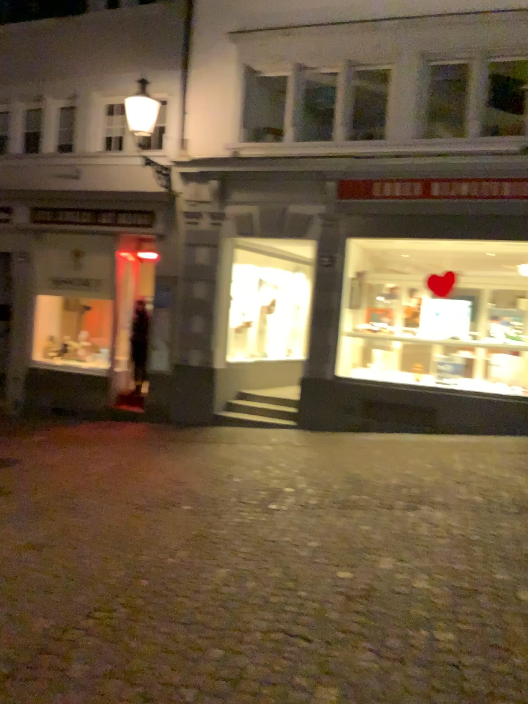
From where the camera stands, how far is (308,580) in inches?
130

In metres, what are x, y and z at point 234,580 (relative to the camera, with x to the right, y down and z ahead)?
(-0.16, 1.33, 3.31)

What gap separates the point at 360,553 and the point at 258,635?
121 centimetres

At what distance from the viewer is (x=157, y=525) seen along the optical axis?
4.27 m

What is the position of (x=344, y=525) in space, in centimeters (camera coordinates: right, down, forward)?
(58, 130, 423)

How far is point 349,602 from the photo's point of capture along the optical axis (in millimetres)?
3010

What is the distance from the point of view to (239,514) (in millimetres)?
4445

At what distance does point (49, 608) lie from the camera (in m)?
3.05

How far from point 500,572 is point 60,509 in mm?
3228

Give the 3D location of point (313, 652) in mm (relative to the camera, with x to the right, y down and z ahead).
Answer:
(218, 1323, 2531)

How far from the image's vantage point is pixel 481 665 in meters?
2.38

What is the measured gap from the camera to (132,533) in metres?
4.13

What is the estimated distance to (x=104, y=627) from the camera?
2.81 metres

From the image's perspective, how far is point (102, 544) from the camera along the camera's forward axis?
395 cm
